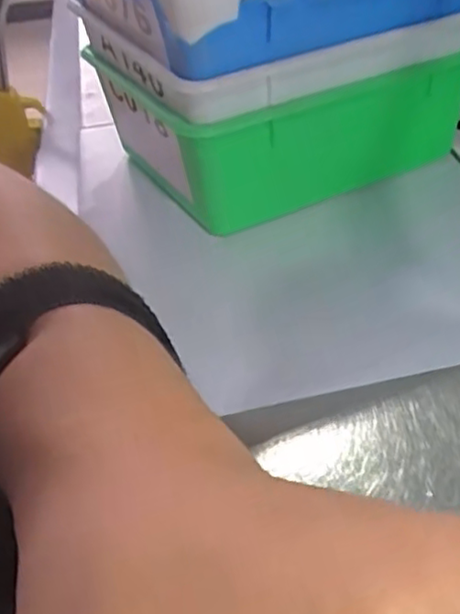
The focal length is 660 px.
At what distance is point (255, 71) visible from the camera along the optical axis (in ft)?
0.906

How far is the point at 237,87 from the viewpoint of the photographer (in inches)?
10.92

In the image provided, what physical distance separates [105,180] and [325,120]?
142 millimetres

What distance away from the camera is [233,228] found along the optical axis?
336 millimetres

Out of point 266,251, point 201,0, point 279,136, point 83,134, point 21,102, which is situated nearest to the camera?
point 201,0

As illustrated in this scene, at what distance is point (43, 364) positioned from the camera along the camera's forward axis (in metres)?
0.146

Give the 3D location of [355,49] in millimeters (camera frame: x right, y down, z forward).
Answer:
(57, -116, 296)

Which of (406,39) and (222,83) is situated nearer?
(222,83)

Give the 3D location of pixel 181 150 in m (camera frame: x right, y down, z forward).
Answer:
(-0.021, -0.070, 0.300)

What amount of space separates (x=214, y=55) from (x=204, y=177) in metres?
0.058

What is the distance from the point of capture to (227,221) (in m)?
0.331

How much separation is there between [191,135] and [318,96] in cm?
6.4

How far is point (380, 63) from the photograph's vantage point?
1.016 feet

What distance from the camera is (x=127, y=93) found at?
32.9 cm

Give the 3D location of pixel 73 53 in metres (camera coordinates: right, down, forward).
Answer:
(-0.132, -0.216, 0.583)

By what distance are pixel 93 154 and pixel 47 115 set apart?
0.355 feet

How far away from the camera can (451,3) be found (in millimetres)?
311

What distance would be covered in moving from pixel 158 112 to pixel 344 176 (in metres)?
0.102

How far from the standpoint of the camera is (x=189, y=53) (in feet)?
0.876

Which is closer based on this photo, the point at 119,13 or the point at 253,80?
the point at 253,80

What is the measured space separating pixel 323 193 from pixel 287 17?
105 millimetres

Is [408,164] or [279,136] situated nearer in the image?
[279,136]

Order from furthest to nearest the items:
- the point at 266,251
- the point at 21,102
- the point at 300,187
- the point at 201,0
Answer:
1. the point at 21,102
2. the point at 266,251
3. the point at 300,187
4. the point at 201,0
